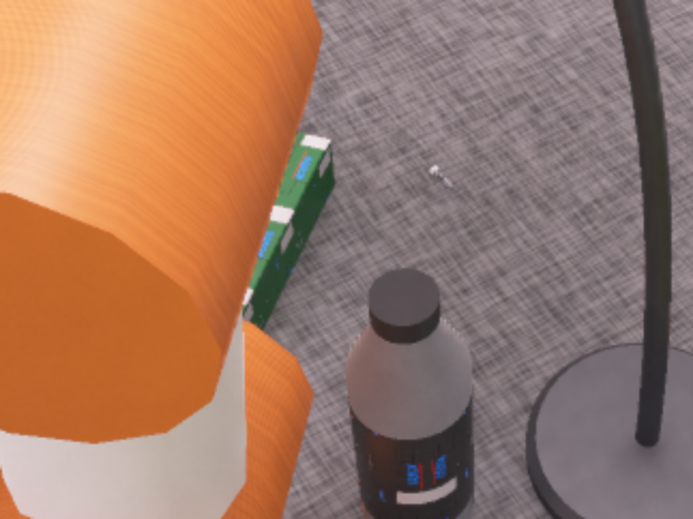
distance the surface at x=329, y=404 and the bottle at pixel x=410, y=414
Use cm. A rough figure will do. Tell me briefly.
About 15cm apart.
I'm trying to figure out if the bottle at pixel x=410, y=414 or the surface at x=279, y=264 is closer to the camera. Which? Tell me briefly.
Should be the bottle at pixel x=410, y=414.
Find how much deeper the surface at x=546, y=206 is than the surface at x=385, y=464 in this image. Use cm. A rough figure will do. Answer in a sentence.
The surface at x=546, y=206 sits 18cm further back.
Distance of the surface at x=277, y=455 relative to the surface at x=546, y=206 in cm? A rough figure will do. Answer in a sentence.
They're about 34cm apart.
